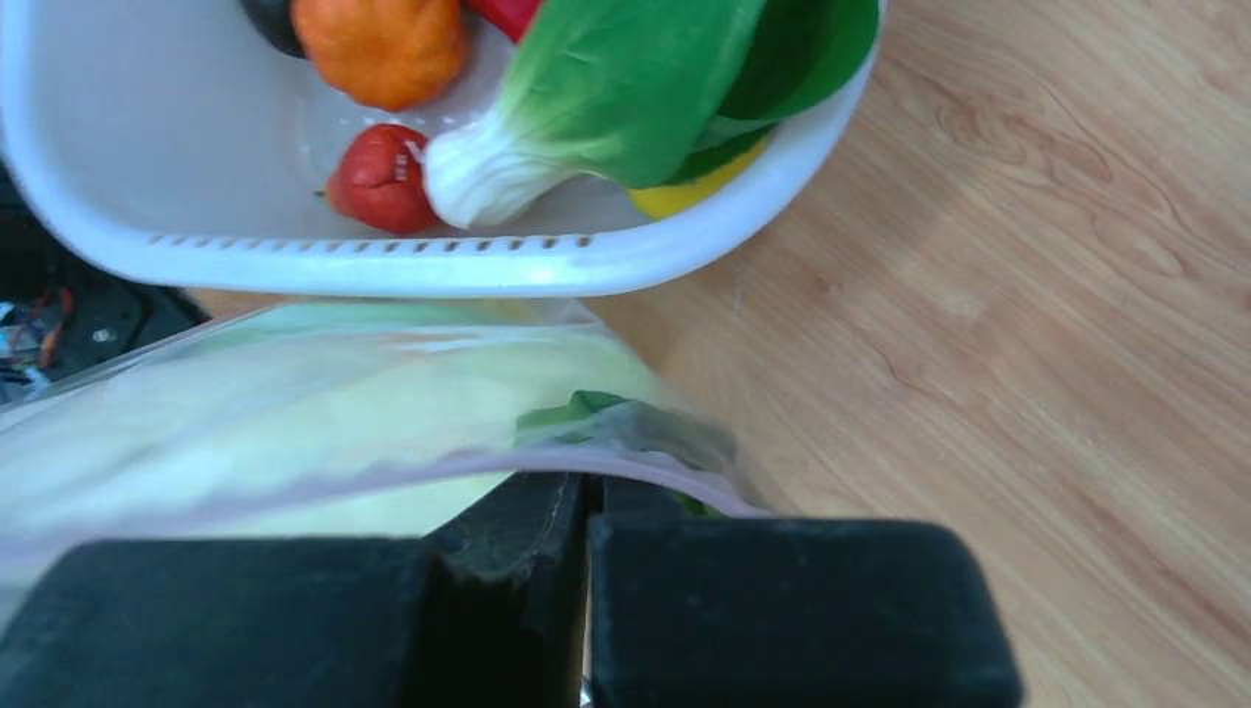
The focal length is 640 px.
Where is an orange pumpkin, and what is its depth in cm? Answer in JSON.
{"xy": [384, 44], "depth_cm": 30.4}
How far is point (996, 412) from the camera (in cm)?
30.6
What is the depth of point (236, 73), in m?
0.346
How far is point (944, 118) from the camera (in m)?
0.302
